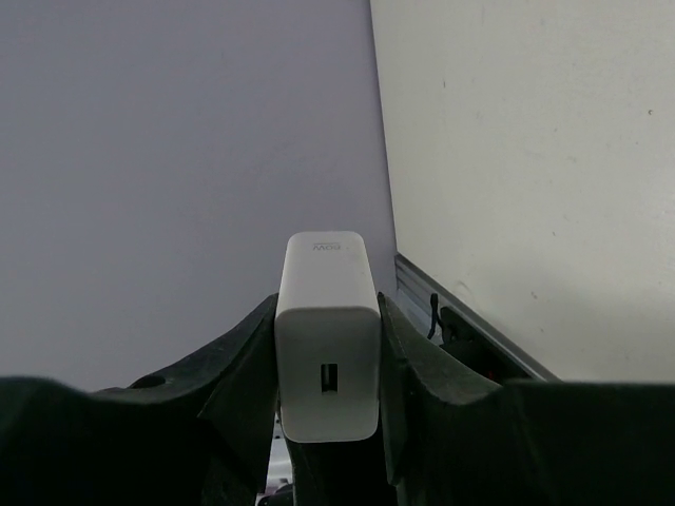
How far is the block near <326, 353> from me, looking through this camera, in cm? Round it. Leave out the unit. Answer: 12
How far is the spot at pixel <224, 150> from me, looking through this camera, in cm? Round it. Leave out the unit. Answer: 69
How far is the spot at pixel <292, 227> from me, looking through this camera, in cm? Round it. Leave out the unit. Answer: 76
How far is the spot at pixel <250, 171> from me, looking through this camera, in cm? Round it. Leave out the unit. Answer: 71
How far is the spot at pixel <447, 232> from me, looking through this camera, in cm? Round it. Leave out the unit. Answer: 62
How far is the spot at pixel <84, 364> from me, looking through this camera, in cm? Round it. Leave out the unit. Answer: 72
